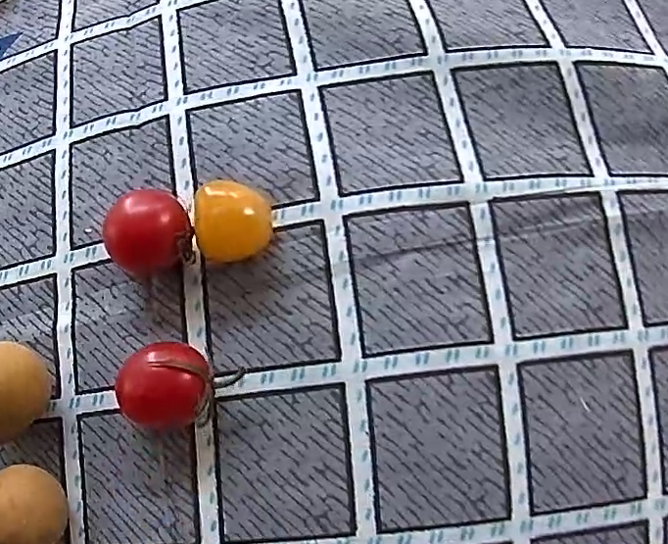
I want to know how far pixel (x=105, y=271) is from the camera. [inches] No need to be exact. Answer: Pixel (x=105, y=271) sits about 6 inches away.
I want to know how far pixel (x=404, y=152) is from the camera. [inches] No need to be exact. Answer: Pixel (x=404, y=152) sits about 6 inches away.
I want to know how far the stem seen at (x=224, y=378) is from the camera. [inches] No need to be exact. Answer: The stem seen at (x=224, y=378) sits about 6 inches away.
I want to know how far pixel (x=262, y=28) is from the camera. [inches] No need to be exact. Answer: Pixel (x=262, y=28) sits about 7 inches away.
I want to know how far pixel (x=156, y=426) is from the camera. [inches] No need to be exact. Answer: Pixel (x=156, y=426) sits about 5 inches away.
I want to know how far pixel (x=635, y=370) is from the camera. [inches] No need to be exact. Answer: Pixel (x=635, y=370) sits about 6 inches away.
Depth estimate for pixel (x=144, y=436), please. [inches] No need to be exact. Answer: Looks like 6 inches.
